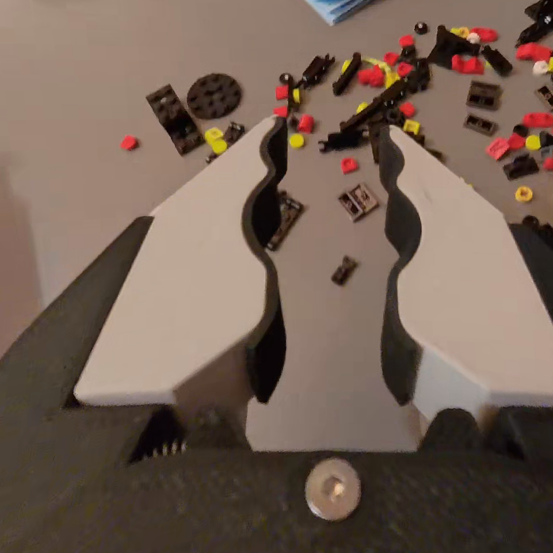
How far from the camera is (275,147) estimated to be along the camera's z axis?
4.92 inches

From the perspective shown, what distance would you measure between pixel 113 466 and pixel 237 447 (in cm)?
1.5

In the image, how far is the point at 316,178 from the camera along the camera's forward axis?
0.793 feet

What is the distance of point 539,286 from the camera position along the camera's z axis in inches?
3.01

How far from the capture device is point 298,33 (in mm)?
270

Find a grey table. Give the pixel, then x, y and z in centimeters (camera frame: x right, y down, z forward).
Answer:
(40,76), at (-15.1, -13.2, 30.3)

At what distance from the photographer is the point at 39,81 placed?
11.86 inches

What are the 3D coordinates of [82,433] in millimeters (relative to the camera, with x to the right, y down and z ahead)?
(-24, 18, 69)

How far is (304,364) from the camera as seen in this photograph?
220mm

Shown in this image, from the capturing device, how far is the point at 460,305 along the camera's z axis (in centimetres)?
7.6

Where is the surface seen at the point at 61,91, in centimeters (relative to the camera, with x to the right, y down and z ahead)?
(-13.3, -11.9, 29.5)

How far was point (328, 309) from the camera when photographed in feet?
0.734
